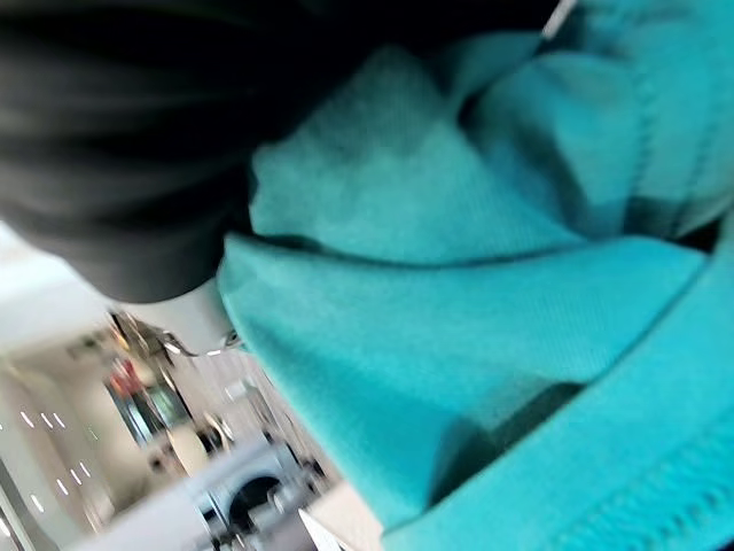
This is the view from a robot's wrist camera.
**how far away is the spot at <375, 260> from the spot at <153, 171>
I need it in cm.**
4.3 cm.

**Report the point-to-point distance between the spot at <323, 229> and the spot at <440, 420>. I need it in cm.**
4.7 cm.

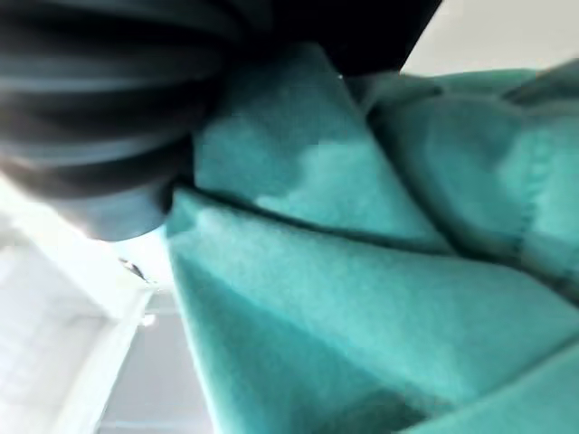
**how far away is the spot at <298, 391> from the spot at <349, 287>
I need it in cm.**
3.0 cm.

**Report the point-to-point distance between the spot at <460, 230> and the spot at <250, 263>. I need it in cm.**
5.3 cm.

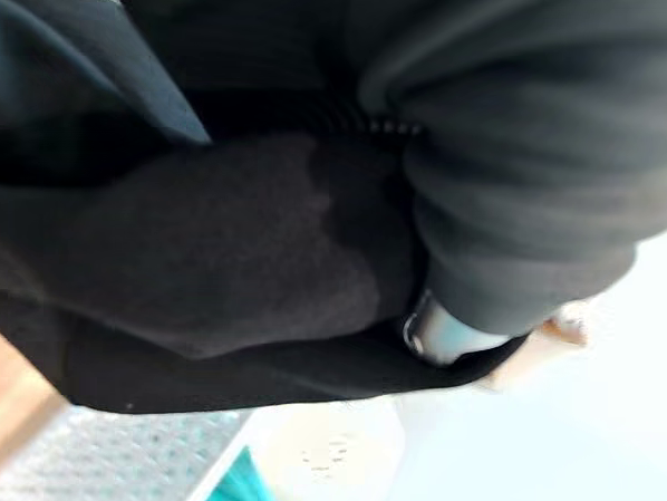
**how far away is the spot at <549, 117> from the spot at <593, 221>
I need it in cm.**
2.3 cm.

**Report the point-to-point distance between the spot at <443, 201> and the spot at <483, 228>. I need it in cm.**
1.0 cm.

